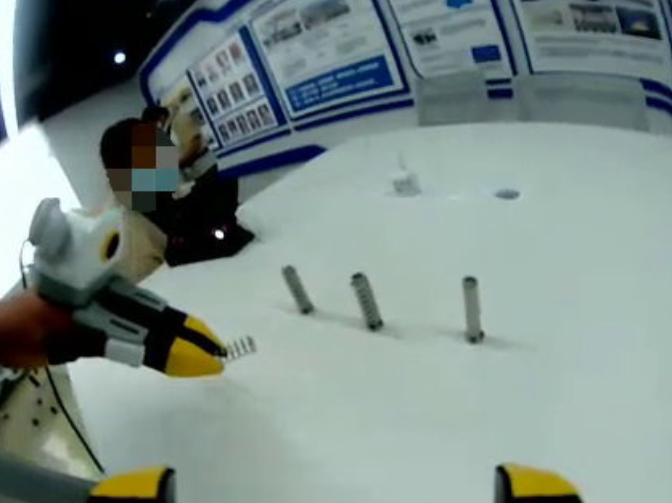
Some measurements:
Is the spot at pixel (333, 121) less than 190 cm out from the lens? no
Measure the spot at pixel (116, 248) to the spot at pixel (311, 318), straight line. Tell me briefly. That's roughly 20.7 cm.
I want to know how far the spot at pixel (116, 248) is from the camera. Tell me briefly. Roughly 22.9 cm from the viewpoint.
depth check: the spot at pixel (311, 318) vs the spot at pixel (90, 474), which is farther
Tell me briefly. Looks like the spot at pixel (90, 474).
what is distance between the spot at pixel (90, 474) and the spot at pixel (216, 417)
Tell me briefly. Straight line: 169.9 cm.
